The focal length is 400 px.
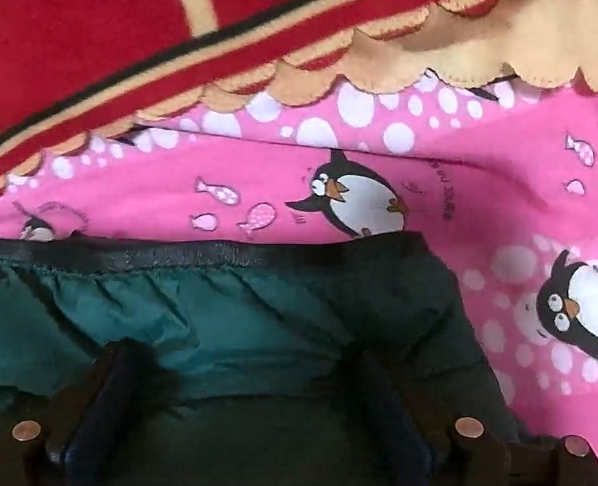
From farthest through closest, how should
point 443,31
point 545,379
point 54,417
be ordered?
point 443,31, point 545,379, point 54,417

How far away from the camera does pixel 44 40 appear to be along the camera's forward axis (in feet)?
0.507

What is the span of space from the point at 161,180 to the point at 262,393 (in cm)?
13.7

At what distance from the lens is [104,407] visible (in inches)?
3.12

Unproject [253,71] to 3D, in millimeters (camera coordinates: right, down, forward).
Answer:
(-19, -77, 167)

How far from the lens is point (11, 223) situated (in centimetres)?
21.9

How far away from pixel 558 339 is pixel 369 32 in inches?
5.61

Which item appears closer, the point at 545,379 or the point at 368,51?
the point at 545,379

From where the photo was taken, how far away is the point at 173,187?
7.98 inches

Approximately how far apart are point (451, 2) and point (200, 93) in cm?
12.1

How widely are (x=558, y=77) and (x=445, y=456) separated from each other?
6.40 inches

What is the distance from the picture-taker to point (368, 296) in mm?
117

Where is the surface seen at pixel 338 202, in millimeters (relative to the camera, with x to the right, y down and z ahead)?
(19, -19, 186)

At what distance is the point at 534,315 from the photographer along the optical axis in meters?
0.131

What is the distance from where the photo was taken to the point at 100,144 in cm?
19.5

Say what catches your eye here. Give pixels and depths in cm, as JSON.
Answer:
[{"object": "sheet", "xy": [561, 205], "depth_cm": 15.0}]

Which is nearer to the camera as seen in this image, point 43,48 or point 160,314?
point 160,314

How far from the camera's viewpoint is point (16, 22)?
14.8 centimetres
